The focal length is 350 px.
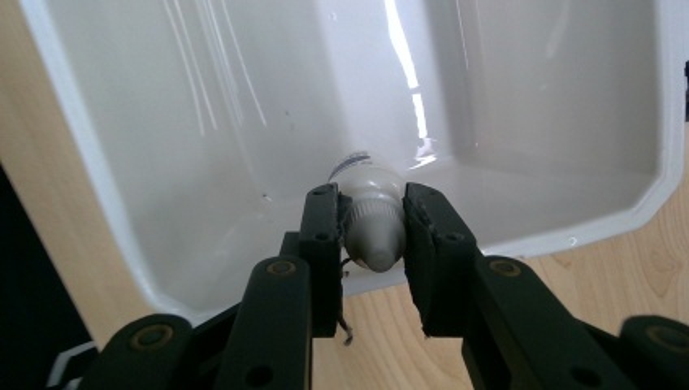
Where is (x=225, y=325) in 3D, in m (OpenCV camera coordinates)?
(-0.023, 0.025, 0.068)

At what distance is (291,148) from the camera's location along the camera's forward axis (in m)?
0.230

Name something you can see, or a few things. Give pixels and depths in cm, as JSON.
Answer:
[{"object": "small bottle", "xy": [372, 218], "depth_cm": 9.3}]

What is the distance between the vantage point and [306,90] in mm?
222

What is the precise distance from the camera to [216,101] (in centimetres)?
22.3

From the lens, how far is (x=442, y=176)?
8.95 inches

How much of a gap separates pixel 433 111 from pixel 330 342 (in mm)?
180

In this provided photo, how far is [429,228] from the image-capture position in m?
0.082

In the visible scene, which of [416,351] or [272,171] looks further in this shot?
[416,351]

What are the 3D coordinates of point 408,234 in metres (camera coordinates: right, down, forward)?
(0.017, 0.011, 0.095)

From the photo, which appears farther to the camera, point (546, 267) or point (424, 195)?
point (546, 267)

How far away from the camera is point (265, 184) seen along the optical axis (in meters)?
0.236

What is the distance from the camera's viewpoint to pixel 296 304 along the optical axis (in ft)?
0.201

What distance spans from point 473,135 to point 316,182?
0.352 feet

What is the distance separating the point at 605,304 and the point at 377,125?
21.4cm

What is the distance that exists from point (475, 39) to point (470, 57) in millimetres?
11

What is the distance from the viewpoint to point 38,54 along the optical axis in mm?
216
